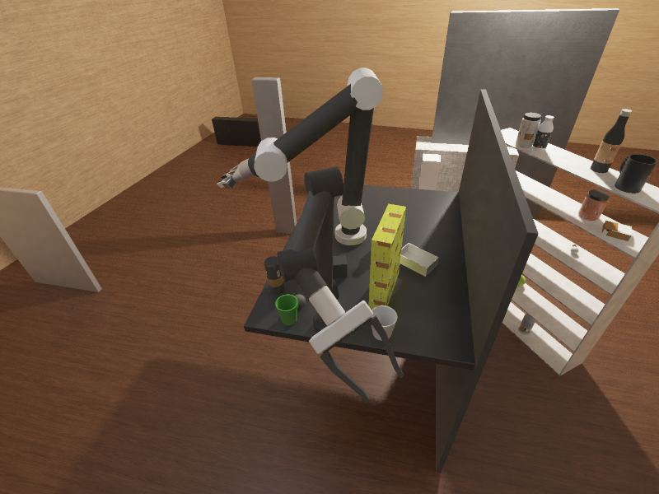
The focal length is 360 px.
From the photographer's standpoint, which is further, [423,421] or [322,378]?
[322,378]

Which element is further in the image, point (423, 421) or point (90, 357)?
point (90, 357)

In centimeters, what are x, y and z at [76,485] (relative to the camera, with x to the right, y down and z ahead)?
(-104.0, 97.9, 147.3)

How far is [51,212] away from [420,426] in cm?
220.6

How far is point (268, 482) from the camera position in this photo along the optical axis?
1.46 meters

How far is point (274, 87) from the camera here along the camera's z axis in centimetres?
208.6

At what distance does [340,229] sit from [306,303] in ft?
1.27

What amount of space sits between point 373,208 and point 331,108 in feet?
2.09

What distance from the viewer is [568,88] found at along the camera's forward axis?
2.20 meters

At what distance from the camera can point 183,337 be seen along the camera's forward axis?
2.04 metres

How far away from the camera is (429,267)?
1270mm

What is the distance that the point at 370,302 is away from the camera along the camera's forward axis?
45.30 inches

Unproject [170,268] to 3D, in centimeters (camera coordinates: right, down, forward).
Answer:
(-111.3, 15.2, 250.4)

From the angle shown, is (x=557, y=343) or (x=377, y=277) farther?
(x=557, y=343)

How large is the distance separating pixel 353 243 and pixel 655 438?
5.050 feet

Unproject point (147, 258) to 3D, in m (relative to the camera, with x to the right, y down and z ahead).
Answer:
(-1.319, 0.081, 2.605)

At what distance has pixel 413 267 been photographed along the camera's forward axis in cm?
129.7

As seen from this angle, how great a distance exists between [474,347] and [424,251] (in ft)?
1.33

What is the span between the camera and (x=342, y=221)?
1364 mm

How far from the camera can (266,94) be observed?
212.1cm

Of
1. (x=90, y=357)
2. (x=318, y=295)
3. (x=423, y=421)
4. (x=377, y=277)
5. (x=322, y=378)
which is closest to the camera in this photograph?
(x=318, y=295)

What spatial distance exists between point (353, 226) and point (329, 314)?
0.73m

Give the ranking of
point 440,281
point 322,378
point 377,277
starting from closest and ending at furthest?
point 377,277, point 440,281, point 322,378
